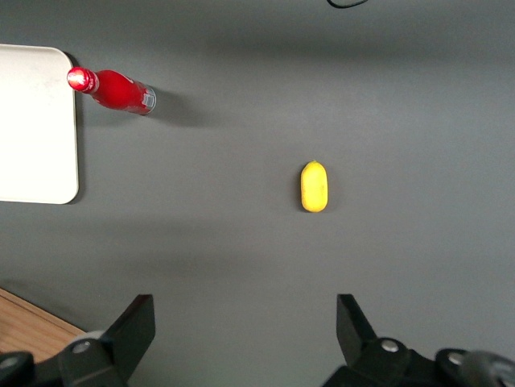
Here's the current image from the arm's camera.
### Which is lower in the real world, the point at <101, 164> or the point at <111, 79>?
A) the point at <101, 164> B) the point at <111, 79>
A

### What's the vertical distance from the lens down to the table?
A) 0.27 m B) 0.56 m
B

